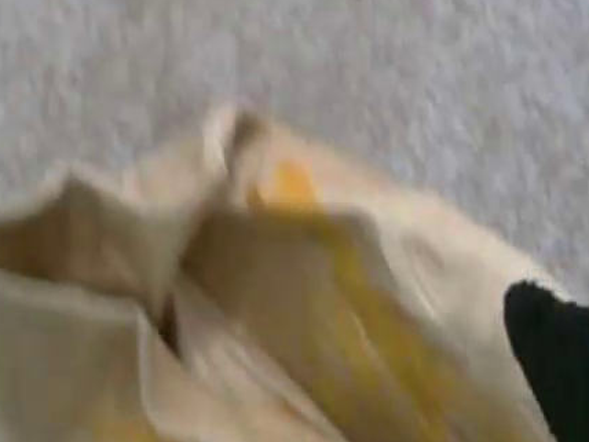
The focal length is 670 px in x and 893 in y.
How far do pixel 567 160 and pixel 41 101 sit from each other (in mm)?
190

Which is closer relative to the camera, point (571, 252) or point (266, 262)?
point (266, 262)

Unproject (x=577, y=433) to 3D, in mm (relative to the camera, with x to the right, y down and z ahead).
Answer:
(43, 25, 110)

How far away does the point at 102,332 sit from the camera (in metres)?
0.130

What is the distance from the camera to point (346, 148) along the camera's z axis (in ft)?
0.810

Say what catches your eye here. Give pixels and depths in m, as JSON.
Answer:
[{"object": "crumpled tan paper bag", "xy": [303, 441], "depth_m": 0.145}]

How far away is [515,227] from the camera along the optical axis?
9.59 inches

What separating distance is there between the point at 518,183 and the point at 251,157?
5.36 inches

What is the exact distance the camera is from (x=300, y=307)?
0.150 m

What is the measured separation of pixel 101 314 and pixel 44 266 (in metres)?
0.013

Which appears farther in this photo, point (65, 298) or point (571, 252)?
point (571, 252)

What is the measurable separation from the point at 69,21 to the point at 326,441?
169mm

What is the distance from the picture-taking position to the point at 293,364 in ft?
0.499

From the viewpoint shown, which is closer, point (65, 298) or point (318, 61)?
point (65, 298)

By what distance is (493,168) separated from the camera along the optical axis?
256mm

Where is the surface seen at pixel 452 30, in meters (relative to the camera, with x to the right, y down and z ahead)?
(0.061, -0.056, 0.289)

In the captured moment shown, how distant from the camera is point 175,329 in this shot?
0.489 ft

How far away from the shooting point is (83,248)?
130 millimetres
